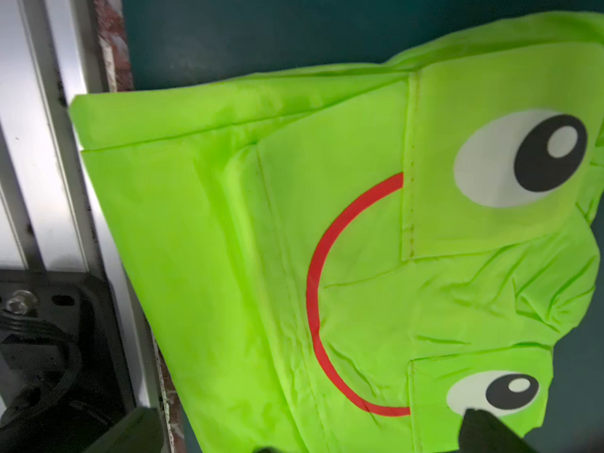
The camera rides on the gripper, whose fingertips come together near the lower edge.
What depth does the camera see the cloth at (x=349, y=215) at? 5.6 inches
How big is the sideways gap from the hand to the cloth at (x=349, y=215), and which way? Right 0.6 inches
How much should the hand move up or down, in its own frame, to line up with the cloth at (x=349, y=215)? Up 1.5 inches
